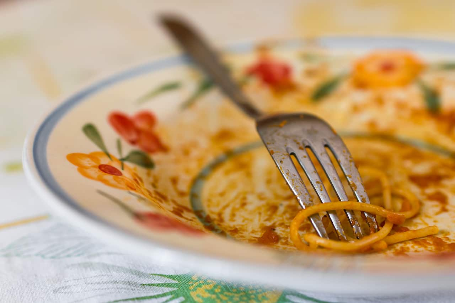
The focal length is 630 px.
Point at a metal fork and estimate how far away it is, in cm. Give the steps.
Pixel: (286, 137)
Endpoints: (166, 15), (375, 230)
Size in the image = sqrt((375 - 166)**2 + (230 - 15)**2) = 300 px
Real size ~ 12.6 cm
Depth = focal length * real size / size in the image = 630 * 12.6 / 300 = 26.5 cm
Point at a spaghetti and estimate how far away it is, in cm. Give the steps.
Pixel: (378, 210)
Endpoints: (291, 235), (419, 207)
Size in the image = sqrt((419 - 291)**2 + (235 - 207)**2) = 131 px
Real size ~ 4.9 cm
Depth = focal length * real size / size in the image = 630 * 4.9 / 131 = 23.6 cm
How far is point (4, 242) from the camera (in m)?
0.255
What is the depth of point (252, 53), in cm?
35.5
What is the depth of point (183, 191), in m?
0.273
